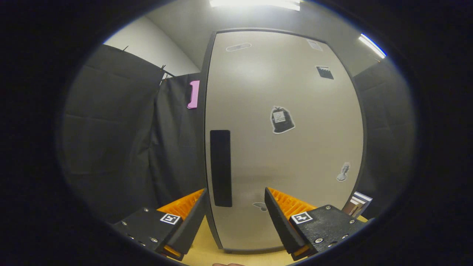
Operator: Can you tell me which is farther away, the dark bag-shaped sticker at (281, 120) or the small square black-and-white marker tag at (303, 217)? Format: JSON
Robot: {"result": "dark bag-shaped sticker"}
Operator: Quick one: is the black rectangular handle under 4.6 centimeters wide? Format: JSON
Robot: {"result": true}
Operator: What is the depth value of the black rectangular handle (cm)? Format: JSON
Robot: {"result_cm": 18.1}
